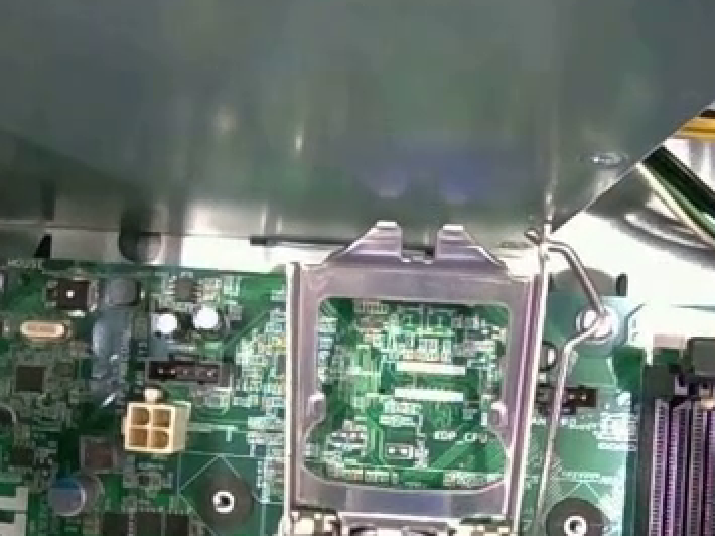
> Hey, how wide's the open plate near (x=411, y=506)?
Roughly 4.7 cm.
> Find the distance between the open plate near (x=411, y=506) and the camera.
Roughly 16.7 cm.
